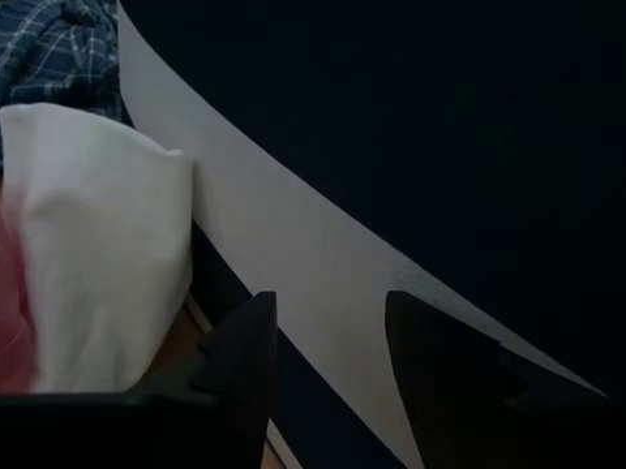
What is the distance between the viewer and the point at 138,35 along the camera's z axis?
0.199 metres

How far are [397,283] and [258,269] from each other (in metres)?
0.066

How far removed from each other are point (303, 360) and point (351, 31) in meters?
0.102

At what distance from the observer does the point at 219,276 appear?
0.189 m

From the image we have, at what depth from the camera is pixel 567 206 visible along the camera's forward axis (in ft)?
0.240

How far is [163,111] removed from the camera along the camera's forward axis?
0.192m

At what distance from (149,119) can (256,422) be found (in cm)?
17.8

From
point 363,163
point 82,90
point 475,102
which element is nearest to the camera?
point 475,102

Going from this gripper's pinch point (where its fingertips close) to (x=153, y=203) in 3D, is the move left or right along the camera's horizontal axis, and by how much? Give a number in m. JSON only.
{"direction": "left", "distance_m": 0.070}

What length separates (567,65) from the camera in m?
0.066

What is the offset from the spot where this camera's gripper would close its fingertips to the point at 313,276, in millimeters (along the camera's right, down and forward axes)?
(-4, -6, 21)

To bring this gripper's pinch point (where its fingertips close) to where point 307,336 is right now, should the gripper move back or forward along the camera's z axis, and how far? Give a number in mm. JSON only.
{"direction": "forward", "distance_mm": 32}

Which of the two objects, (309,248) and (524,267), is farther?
(309,248)

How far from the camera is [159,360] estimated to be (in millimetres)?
237

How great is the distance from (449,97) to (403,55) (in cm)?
1.4

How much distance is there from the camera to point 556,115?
6.9cm

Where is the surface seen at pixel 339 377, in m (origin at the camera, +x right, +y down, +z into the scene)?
(0.008, 0.045, 0.134)

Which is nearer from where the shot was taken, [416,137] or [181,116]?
[416,137]

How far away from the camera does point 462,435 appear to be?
69mm

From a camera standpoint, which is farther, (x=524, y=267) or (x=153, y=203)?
(x=153, y=203)

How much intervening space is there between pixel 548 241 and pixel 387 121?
4.1 centimetres

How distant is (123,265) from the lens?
0.170 m

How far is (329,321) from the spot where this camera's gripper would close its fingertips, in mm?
22

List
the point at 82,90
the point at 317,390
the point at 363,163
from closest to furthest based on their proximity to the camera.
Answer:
the point at 363,163, the point at 317,390, the point at 82,90

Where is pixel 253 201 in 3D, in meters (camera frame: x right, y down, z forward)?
(-0.021, -0.012, 0.151)

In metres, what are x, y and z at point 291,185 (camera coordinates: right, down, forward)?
(-0.007, -0.015, 0.130)
